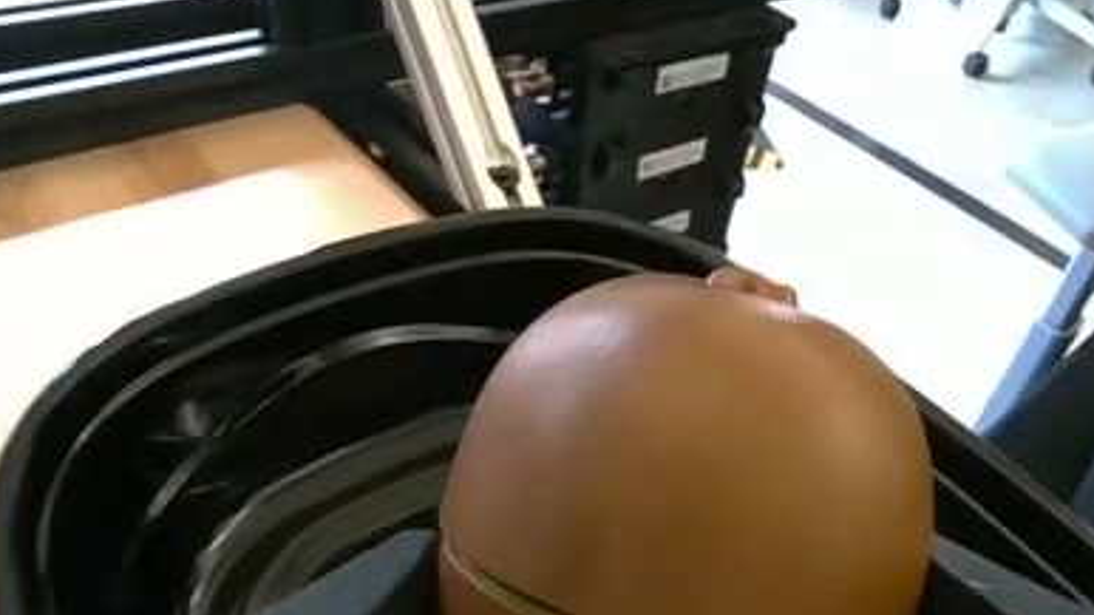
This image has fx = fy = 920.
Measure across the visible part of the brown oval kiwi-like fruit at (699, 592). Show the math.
Physical size ~ 4.9 cm
Edges: (440, 592), (922, 592)
Apparent size = 922 - 440 = 482 px
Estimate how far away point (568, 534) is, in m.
0.087
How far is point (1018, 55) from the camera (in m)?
2.321
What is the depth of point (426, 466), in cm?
20.8
